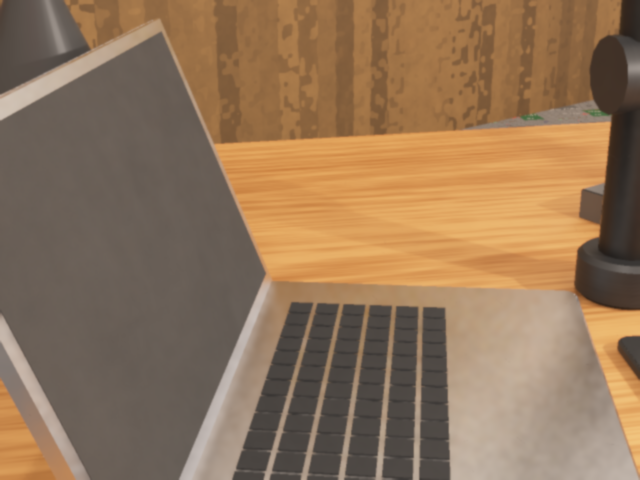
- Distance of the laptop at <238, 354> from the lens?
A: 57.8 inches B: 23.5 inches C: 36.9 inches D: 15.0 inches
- B: 23.5 inches
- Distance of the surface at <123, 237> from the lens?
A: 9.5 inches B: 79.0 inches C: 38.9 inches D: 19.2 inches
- D: 19.2 inches
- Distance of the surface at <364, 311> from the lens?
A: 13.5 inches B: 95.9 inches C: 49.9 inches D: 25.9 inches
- D: 25.9 inches
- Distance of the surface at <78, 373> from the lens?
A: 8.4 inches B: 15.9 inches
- B: 15.9 inches
